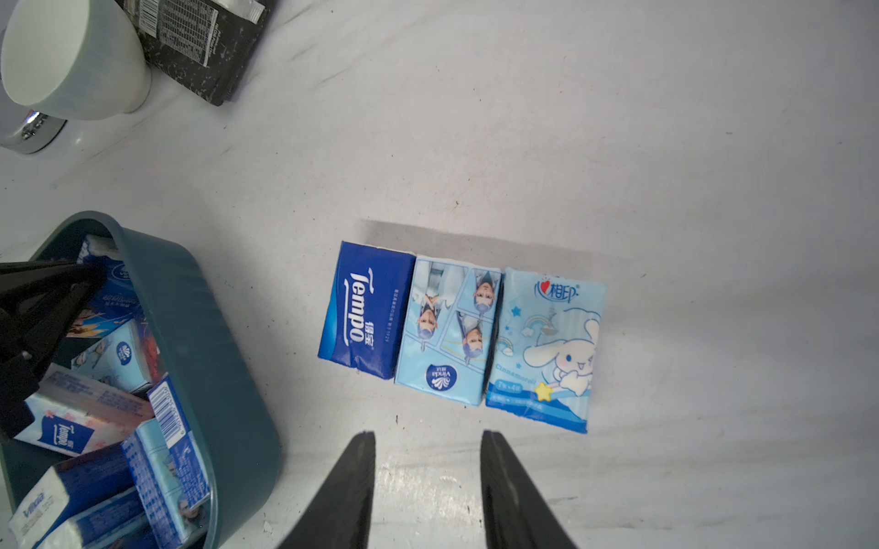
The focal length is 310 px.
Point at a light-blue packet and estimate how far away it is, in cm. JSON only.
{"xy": [554, 309], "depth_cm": 15.9}
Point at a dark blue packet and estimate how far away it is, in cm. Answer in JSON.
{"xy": [361, 336], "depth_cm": 18.7}
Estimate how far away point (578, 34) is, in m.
0.200
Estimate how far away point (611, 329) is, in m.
0.177
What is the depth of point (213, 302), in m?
0.244
